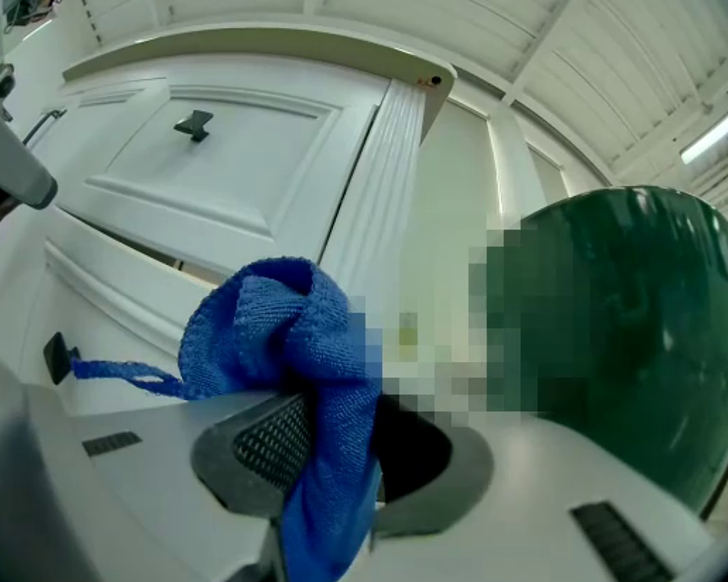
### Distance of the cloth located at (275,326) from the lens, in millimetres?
78 millimetres

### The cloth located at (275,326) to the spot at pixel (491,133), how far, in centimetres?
229.9 centimetres

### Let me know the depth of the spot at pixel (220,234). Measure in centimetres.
11.9 centimetres

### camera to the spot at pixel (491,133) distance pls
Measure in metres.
1.462 metres

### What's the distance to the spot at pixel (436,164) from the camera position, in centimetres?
116.1 centimetres

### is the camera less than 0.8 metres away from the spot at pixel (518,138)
no

